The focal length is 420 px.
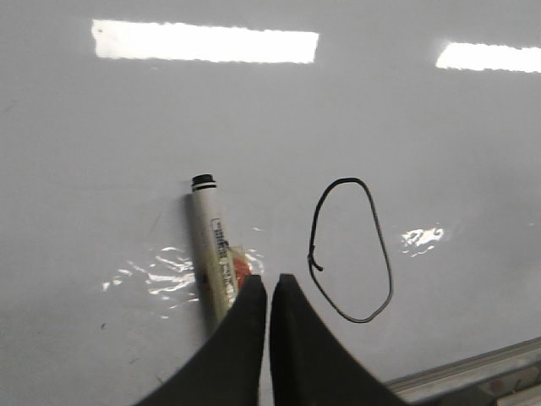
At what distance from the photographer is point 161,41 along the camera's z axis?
27.6 cm

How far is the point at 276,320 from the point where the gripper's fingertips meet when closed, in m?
0.018

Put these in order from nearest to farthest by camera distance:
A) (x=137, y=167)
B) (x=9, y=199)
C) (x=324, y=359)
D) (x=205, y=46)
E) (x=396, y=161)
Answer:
(x=324, y=359) → (x=9, y=199) → (x=137, y=167) → (x=205, y=46) → (x=396, y=161)

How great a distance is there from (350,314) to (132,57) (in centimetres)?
22.8

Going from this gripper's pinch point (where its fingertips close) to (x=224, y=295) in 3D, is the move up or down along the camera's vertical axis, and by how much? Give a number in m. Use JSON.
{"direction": "down", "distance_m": 0.031}

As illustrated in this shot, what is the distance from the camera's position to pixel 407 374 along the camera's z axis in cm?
30.9

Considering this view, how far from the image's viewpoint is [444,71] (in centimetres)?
37.3

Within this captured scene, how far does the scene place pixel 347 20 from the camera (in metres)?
0.340

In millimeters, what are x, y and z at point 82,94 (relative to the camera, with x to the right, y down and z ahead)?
(-113, -55, 252)

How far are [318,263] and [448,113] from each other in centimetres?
18.5

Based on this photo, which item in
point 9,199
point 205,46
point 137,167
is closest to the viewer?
point 9,199

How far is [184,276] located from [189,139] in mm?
87

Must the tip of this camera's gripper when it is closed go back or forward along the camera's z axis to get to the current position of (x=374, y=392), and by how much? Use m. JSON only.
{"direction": "back", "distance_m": 0.051}

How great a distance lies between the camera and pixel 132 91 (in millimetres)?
264

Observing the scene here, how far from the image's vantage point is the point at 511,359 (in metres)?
0.348

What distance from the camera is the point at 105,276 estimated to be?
0.240m

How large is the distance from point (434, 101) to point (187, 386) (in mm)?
353

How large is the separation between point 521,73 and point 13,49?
0.432 m

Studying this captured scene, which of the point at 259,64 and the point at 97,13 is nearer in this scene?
the point at 97,13

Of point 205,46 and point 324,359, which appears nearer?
point 324,359

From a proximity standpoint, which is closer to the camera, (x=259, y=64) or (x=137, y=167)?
(x=137, y=167)

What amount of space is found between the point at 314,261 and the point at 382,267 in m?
0.058

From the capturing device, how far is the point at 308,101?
1.024 feet

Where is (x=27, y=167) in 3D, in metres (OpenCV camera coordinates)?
(-0.136, -0.011, 0.235)

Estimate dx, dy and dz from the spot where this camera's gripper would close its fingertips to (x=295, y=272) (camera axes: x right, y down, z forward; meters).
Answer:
(0.017, 0.026, 0.170)

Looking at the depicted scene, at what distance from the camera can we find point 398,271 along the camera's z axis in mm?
320

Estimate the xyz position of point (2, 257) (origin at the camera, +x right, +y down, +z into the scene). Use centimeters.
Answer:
(-14.2, 3.8, 22.3)
